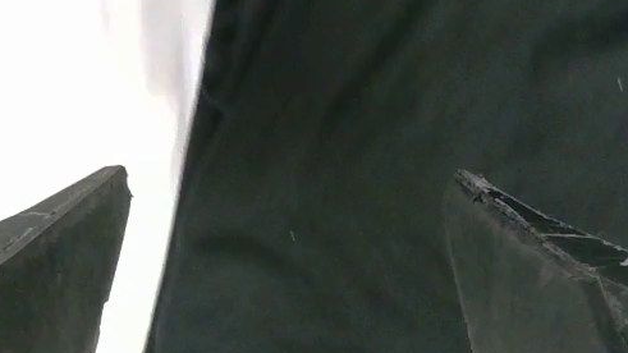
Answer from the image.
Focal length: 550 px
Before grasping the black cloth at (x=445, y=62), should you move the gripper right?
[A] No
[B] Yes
[B]
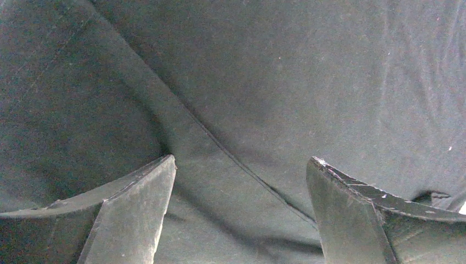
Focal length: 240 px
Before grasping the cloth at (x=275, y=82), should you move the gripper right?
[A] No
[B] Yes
[B]
